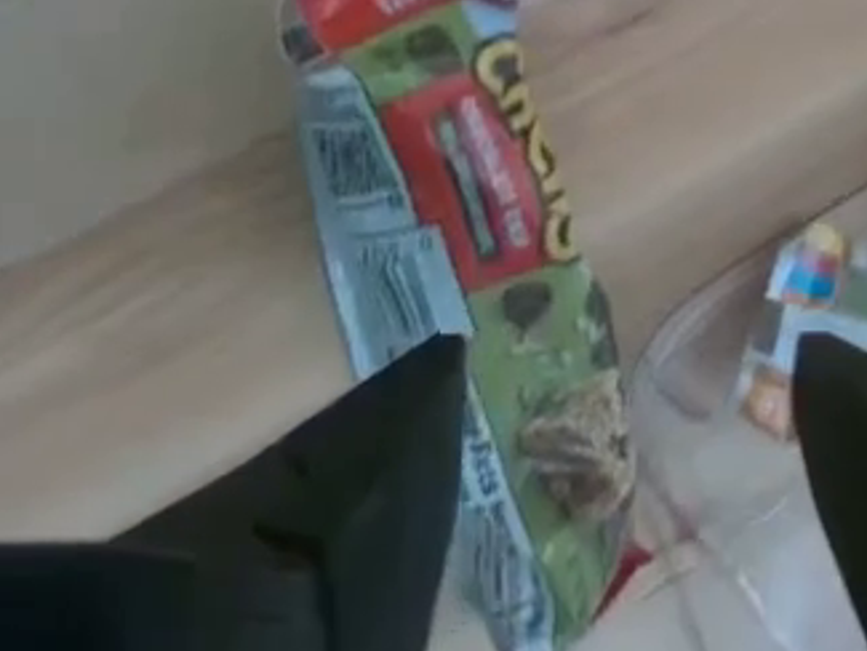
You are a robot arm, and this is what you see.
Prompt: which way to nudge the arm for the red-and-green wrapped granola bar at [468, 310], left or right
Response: left

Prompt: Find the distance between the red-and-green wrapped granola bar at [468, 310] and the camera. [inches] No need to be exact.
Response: 5

